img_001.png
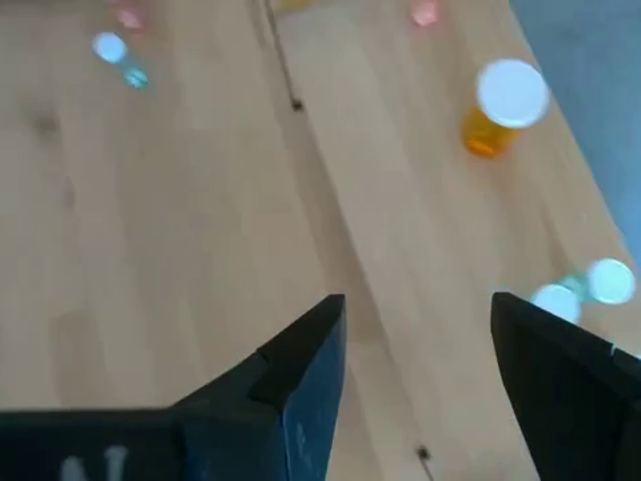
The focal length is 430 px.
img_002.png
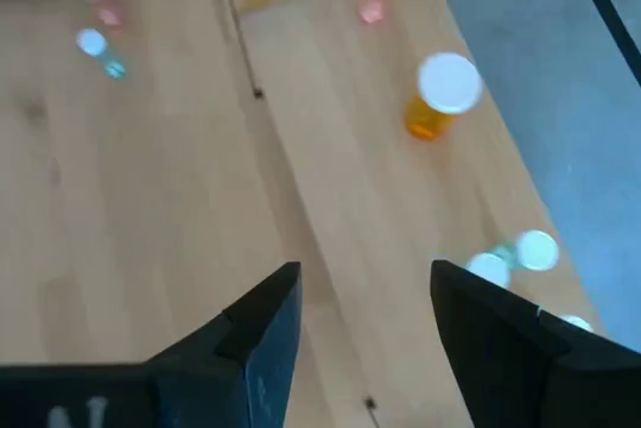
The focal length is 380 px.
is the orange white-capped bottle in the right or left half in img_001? Right
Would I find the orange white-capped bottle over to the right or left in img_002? Right
